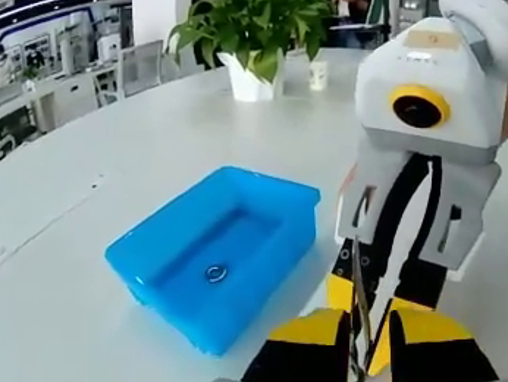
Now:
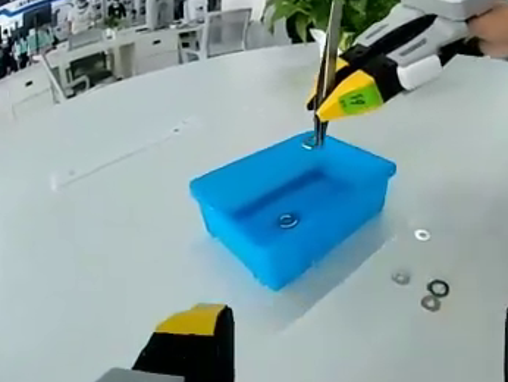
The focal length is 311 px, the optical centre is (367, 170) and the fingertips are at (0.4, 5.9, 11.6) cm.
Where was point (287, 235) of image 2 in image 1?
[218, 290]
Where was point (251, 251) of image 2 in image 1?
[184, 316]
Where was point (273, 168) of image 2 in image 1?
[191, 216]
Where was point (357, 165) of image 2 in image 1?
[279, 196]
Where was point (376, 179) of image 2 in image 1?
[302, 210]
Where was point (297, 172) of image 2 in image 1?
[217, 215]
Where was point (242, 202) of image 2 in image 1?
[164, 261]
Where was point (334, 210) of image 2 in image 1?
[264, 253]
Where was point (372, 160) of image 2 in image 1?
[294, 189]
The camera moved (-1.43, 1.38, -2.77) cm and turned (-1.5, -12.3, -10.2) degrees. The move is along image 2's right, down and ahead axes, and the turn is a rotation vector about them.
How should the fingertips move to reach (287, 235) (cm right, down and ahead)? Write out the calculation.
In image 1: (218, 290)
Lens distortion: too large to triangulate
Depth ≈ 20.5 cm
Right of the camera ≈ -5.5 cm
Down from the camera ≈ 4.5 cm
Offset = (right, down, depth) − fingertips = (-5.5, 4.5, 20.5) − (0.4, 5.9, 11.6) = (-5.9, -1.4, 8.9) cm
Would the fingertips close on that exact spot? no
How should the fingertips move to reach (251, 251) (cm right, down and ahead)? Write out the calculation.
In image 1: (184, 316)
Lens distortion: too large to triangulate
Depth ≈ 20.3 cm
Right of the camera ≈ -8.2 cm
Down from the camera ≈ 5.8 cm
Offset = (right, down, depth) − fingertips = (-8.2, 5.8, 20.3) − (0.4, 5.9, 11.6) = (-8.6, -0.1, 8.7) cm
Would the fingertips close on that exact spot? no
